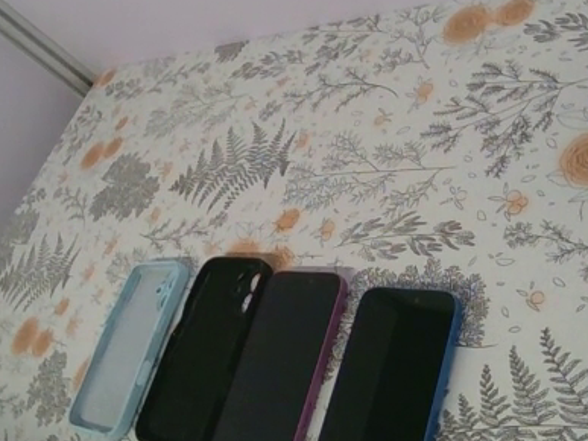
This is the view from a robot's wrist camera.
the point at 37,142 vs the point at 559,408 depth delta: 0.62 m
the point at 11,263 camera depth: 0.80 m
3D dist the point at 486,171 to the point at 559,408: 0.16 m
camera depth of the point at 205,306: 0.52 m
